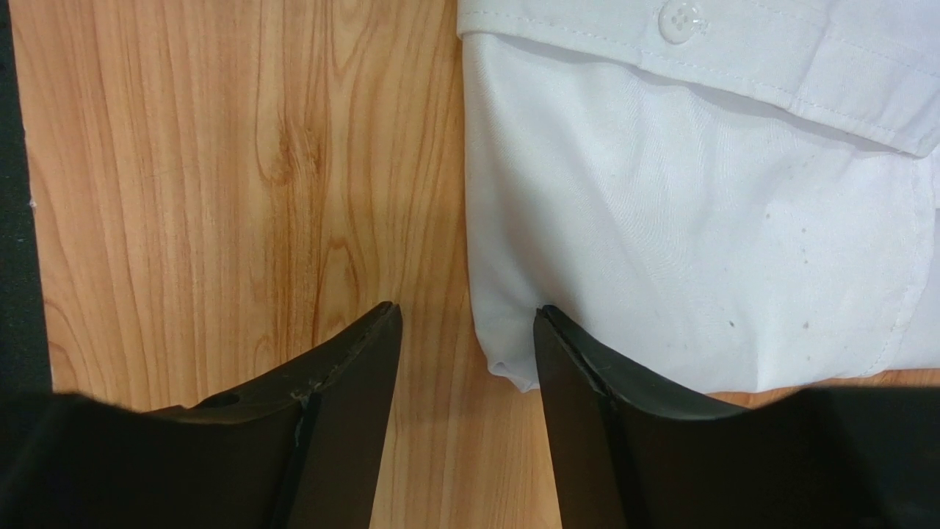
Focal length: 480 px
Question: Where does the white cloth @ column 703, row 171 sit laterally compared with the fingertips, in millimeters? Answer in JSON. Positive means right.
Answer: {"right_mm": 78}

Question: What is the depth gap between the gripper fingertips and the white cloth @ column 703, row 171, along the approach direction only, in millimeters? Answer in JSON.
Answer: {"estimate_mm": 39}

